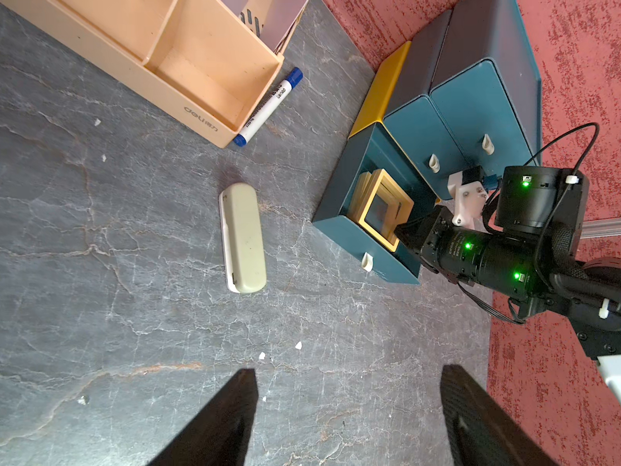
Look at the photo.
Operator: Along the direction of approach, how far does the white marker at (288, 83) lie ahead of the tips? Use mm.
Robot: 334 mm.
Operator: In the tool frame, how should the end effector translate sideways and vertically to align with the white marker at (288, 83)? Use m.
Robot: The gripper should go 0.081 m left and 0.095 m up.
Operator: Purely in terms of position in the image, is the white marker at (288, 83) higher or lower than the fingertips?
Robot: The white marker at (288, 83) is higher in the image.
